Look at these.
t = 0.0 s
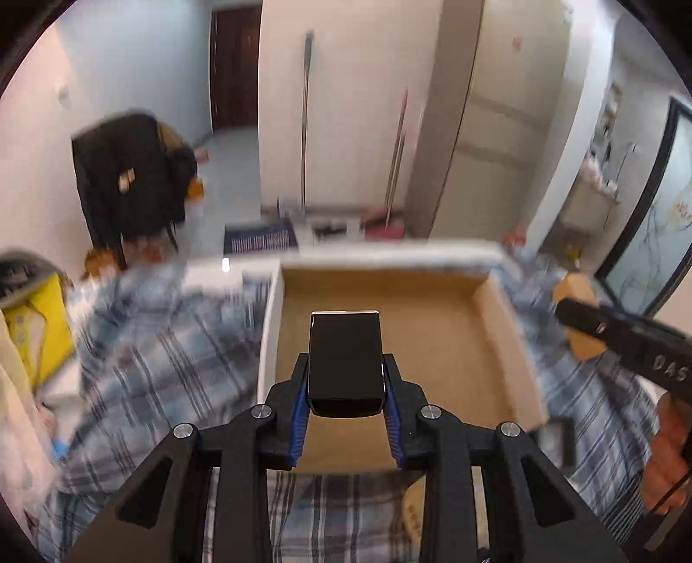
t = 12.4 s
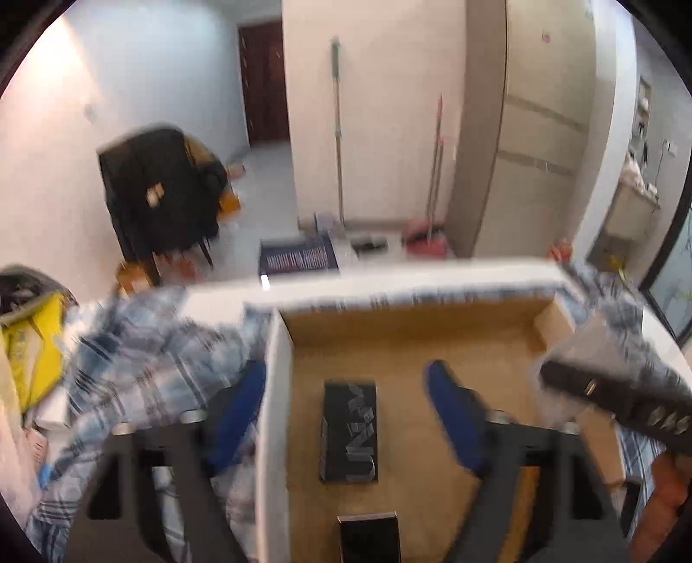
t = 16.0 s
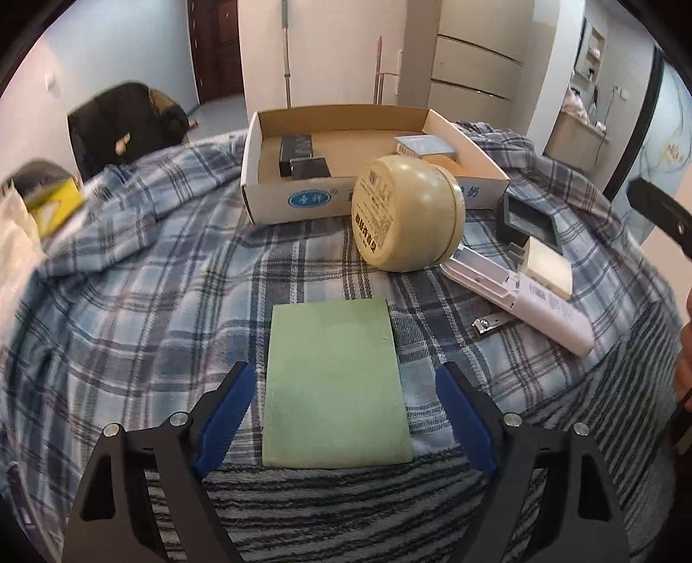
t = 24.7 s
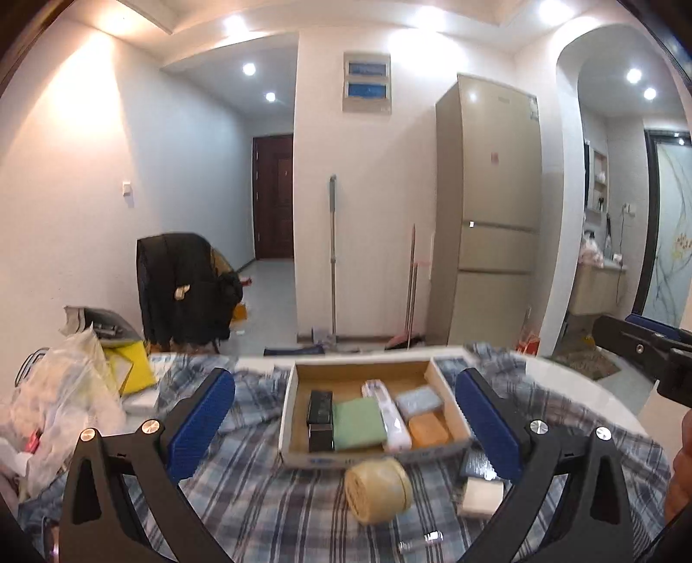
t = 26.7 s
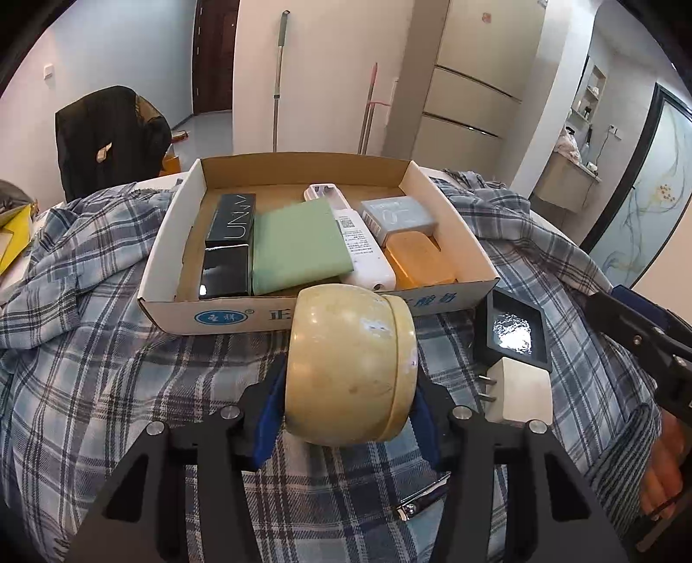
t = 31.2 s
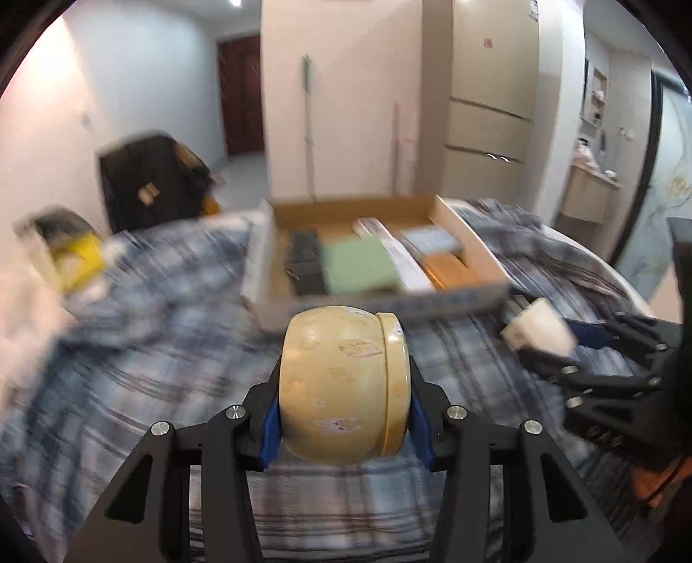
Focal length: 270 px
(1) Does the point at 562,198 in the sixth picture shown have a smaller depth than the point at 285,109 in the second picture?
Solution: Yes.
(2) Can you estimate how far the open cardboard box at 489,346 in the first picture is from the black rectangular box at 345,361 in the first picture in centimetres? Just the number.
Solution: 22.9
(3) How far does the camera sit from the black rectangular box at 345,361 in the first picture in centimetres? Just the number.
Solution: 10.2
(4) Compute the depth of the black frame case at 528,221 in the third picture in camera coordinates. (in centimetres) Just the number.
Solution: 23.1
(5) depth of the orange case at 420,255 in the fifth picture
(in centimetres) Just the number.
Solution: 20.6
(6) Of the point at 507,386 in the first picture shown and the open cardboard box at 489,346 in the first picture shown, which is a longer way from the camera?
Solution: open cardboard box at 489,346 in the first picture shown
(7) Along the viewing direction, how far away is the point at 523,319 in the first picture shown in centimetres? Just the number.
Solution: 28.9
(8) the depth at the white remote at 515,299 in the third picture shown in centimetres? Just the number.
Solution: 15.1
